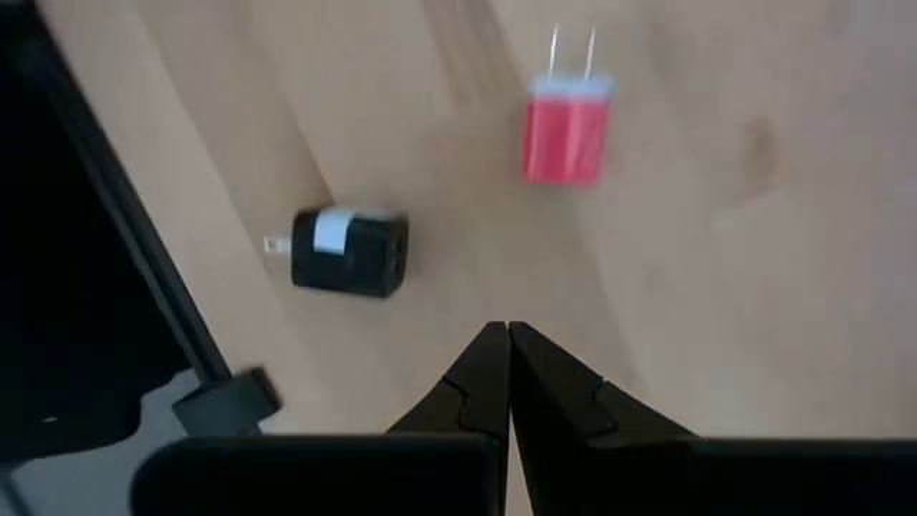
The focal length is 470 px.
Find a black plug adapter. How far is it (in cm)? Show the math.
Position in the image: (353, 252)
Endpoints: (330, 290), (341, 208)
Apparent size = √((341 − 330)² + (290 − 208)²) = 83 px
True size ≈ 3.3 cm
Distance from the camera = focal length × true size / apparent size = 470 × 3.3 / 83 = 18.7 cm
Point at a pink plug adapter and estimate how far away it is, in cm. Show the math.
Position in the image: (568, 131)
Endpoints: (529, 102), (608, 112)
Apparent size = √((608 − 529)² + (112 − 102)²) = 80 px
True size ≈ 2.7 cm
Distance from the camera = focal length × true size / apparent size = 470 × 2.7 / 80 = 15.9 cm
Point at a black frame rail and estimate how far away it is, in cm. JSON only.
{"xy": [138, 228], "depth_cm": 22.9}
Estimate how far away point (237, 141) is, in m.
0.210
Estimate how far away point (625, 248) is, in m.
0.192
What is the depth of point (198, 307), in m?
0.234
